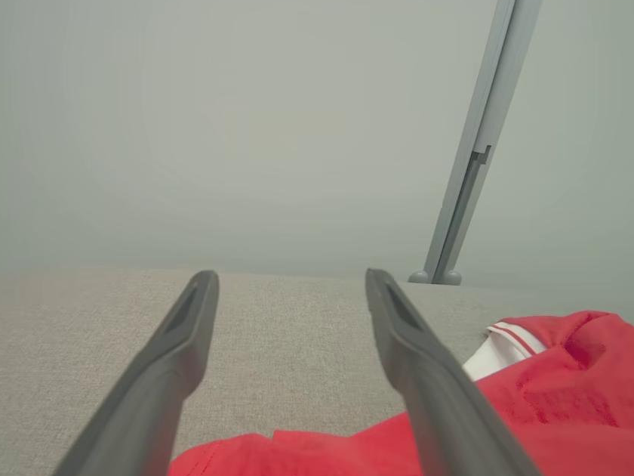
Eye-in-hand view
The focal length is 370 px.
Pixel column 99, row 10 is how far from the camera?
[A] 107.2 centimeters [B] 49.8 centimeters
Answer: [B]
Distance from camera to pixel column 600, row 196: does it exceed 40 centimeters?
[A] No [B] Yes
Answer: [B]
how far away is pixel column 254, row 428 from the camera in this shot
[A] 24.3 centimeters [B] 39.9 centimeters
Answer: [A]
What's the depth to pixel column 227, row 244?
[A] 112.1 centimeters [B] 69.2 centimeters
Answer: [B]
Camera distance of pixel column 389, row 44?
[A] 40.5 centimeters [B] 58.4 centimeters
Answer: [B]
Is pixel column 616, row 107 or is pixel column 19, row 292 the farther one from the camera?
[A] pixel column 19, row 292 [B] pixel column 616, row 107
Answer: [B]
